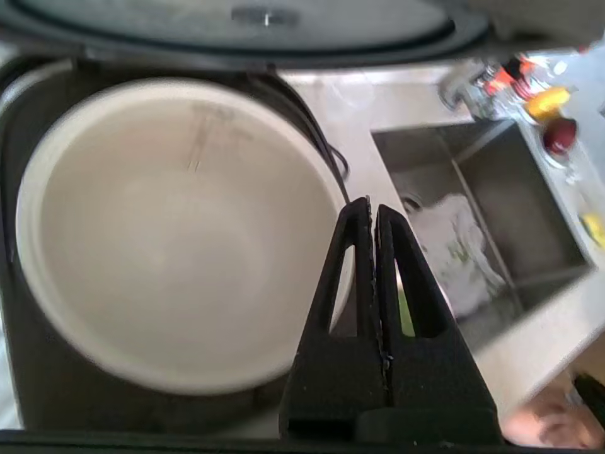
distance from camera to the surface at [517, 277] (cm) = 100
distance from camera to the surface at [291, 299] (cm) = 37
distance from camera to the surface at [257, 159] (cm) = 41
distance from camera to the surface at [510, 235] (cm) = 101
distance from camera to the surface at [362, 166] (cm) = 66
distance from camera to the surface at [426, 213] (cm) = 96
